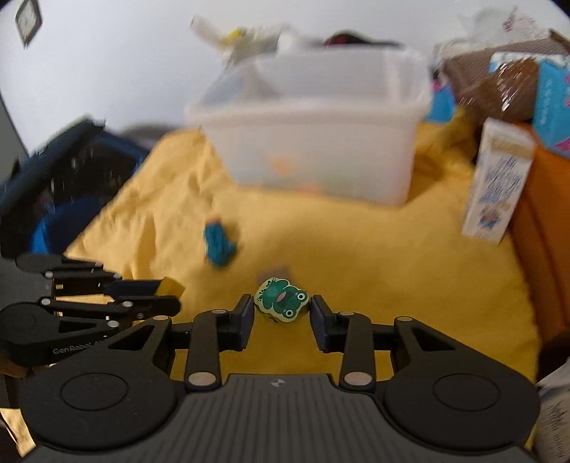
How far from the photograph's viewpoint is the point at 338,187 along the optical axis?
0.953 ft

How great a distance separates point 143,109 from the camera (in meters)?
0.842

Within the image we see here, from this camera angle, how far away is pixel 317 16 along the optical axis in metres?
0.461

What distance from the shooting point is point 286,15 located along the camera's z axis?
0.481 meters

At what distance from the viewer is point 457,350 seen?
0.061m

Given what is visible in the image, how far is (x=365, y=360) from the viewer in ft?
0.210

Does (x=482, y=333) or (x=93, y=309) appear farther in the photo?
(x=482, y=333)

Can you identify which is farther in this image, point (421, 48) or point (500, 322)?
point (421, 48)

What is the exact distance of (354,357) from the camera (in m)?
0.066

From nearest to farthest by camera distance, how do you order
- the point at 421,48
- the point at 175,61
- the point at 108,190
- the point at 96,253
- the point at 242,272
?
the point at 242,272 < the point at 96,253 < the point at 421,48 < the point at 175,61 < the point at 108,190

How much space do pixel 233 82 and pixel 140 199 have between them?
0.243 meters

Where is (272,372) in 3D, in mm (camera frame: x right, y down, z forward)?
(-9, 102, 187)

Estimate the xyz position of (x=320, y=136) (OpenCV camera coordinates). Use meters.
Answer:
(0.034, -0.098, 0.238)

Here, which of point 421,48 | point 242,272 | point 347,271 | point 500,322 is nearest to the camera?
point 500,322

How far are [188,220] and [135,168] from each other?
666 millimetres

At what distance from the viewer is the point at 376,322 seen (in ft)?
0.633

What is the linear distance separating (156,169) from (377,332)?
46.9cm

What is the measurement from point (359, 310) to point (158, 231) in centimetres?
26.8

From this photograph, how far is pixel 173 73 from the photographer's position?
69.6 centimetres

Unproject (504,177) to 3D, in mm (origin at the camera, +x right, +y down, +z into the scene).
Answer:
(197, -55, 172)

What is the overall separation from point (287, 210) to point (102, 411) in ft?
0.944

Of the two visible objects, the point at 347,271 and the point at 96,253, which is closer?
the point at 347,271

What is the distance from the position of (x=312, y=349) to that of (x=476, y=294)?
0.148 m
